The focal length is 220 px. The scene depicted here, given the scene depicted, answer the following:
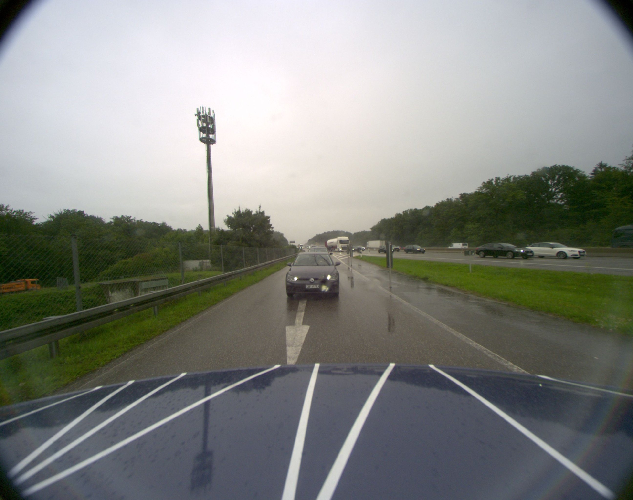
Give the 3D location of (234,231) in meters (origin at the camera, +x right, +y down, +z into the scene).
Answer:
(-10.38, -2.60, 27.77)

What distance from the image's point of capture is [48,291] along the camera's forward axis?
1218 inches

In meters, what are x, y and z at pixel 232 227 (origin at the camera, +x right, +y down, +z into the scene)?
(-9.67, -2.87, 25.30)

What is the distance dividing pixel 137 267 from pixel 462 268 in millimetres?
56865

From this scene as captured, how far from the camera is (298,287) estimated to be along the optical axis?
653 cm

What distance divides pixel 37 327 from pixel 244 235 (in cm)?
2599

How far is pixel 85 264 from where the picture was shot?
63.2m

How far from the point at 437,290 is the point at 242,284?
830 centimetres

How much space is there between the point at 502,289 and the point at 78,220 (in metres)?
94.3

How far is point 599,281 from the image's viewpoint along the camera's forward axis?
746cm

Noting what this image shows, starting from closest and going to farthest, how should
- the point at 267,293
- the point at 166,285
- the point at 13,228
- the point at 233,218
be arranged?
the point at 267,293 → the point at 233,218 → the point at 166,285 → the point at 13,228

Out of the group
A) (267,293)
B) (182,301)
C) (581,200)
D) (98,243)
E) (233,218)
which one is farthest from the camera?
(581,200)

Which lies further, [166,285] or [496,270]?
[166,285]

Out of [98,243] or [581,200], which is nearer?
[98,243]

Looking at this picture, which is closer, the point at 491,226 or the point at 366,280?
the point at 366,280

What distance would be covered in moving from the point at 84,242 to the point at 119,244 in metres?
10.7

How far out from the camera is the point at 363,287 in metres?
9.30

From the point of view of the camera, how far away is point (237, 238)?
24.4 metres

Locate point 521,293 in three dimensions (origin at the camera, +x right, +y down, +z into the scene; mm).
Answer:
(6638, 1323, 7258)

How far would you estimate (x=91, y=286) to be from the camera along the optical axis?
34444 millimetres

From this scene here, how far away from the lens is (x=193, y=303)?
22.1ft

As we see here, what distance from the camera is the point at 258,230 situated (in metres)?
25.6

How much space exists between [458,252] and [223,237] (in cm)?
3697
